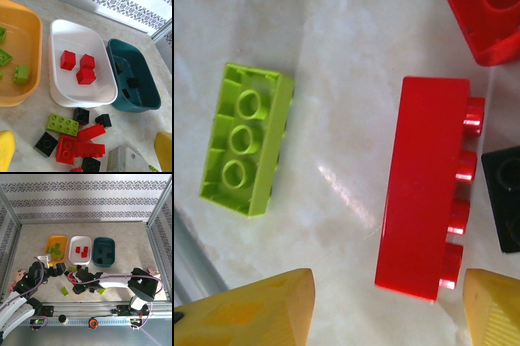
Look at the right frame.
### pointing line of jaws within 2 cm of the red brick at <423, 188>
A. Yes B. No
B.

